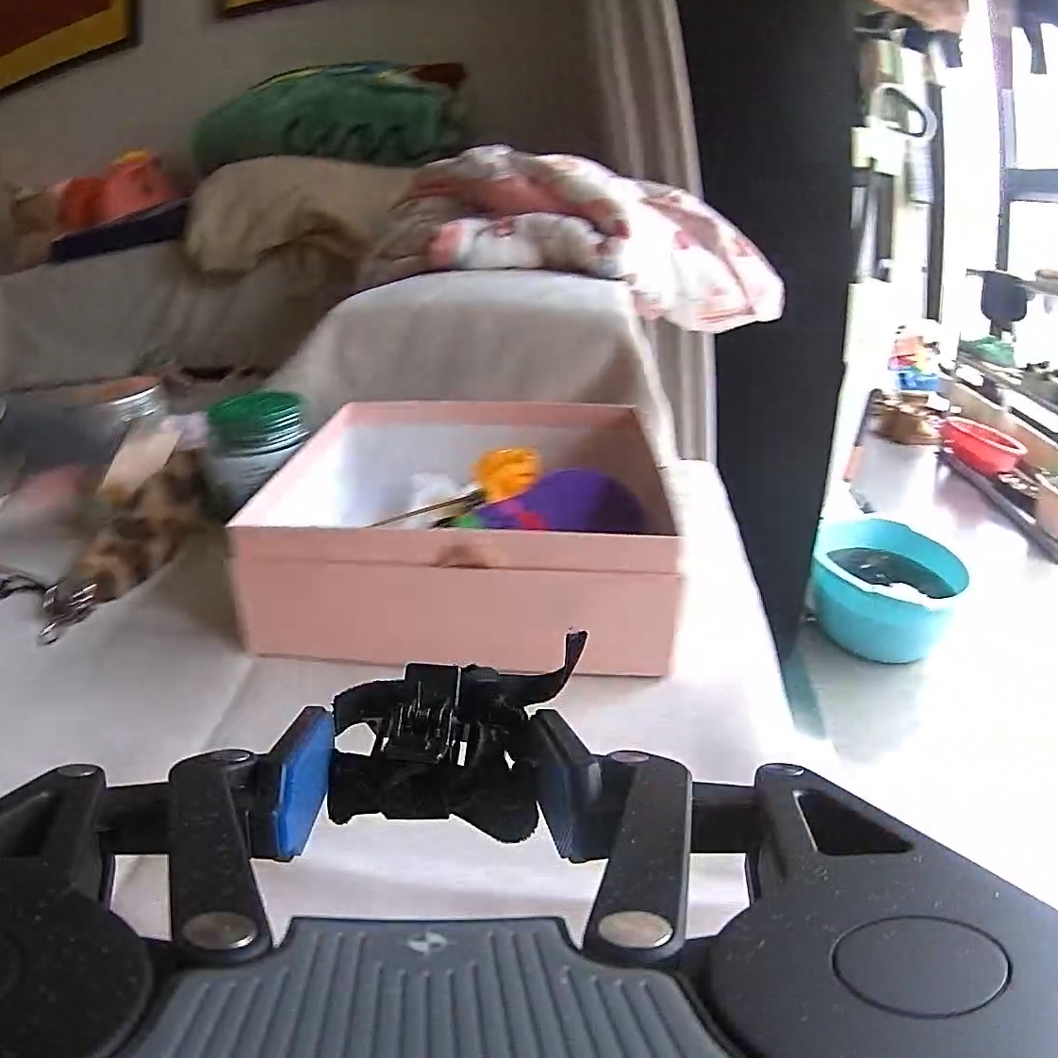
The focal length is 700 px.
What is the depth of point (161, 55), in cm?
118.7
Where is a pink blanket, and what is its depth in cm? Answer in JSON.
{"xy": [488, 207], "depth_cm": 70.3}
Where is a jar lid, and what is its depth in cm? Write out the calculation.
Pixel: (263, 416)
Endpoints: (210, 427), (302, 409)
Size in the image = sqrt((302 - 210)**2 + (427 - 409)**2) = 94 px
Real size ~ 5.9 cm
Depth = focal length * real size / size in the image = 700 * 5.9 / 94 = 43.9 cm
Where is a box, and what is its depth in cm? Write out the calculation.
Pixel: (325, 586)
Endpoints: (229, 526), (681, 542)
Size in the image = sqrt((681 - 229)**2 + (542 - 526)**2) = 452 px
Real size ~ 19.2 cm
Depth = focal length * real size / size in the image = 700 * 19.2 / 452 = 29.7 cm
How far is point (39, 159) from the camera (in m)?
1.331
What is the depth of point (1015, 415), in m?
2.043
